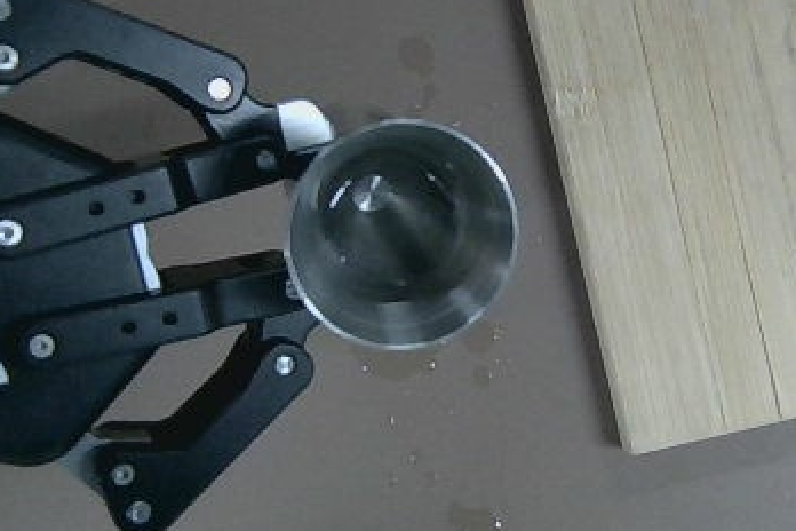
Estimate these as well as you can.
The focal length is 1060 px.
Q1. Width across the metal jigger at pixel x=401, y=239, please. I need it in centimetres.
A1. About 4.6 cm, judging by the image.

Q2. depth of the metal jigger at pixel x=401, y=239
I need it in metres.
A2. Depth: 0.236 m.

